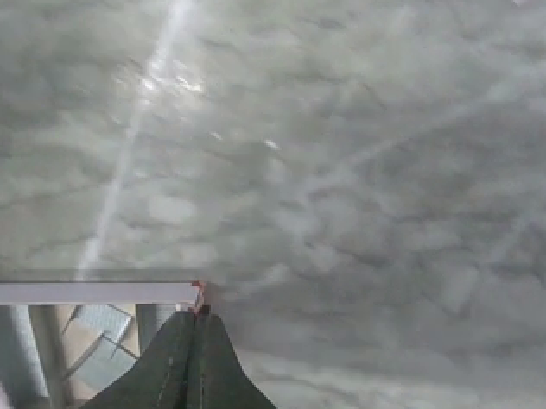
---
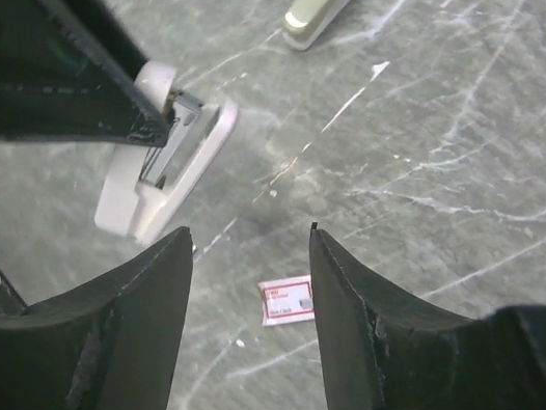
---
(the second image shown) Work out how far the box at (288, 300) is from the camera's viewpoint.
About 36.9 centimeters from the camera.
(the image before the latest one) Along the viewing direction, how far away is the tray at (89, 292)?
About 14.7 centimeters from the camera.
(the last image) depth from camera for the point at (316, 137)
39.8 centimeters from the camera.
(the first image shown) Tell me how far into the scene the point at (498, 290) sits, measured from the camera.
Close to 14.0 centimeters.
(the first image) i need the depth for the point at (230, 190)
13.6 centimeters.
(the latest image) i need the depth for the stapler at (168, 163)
I'd say 21.4 centimeters.
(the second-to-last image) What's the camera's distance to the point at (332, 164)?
I'd say 13.1 centimeters.
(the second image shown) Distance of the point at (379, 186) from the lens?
Approximately 38.5 centimeters.
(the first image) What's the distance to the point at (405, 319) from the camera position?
I'd estimate 14.5 centimeters.
